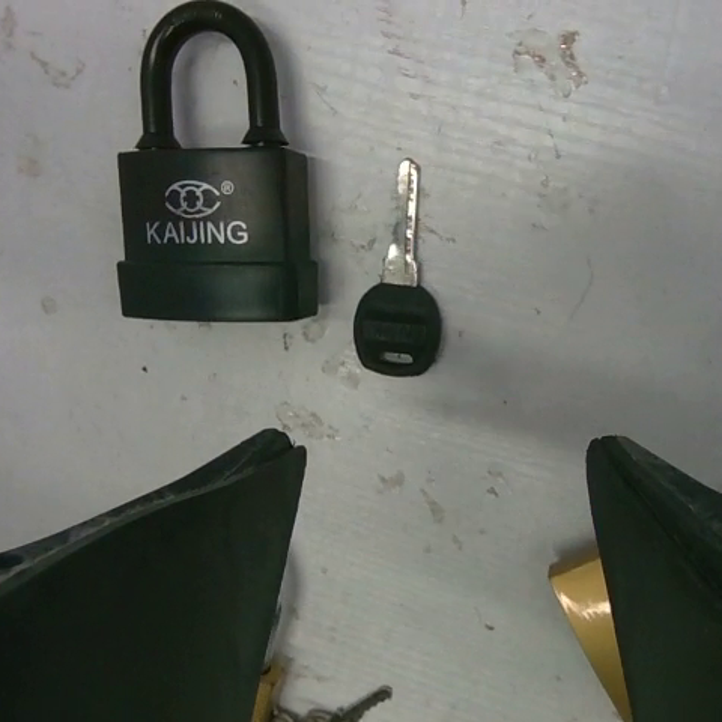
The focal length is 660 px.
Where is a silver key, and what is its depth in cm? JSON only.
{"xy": [399, 274], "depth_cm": 19.7}
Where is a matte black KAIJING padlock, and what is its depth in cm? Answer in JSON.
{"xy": [217, 266], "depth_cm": 17.9}
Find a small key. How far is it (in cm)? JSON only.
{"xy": [399, 315], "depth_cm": 19.5}
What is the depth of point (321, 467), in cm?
22.0
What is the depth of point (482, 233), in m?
0.190
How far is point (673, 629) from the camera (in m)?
0.092
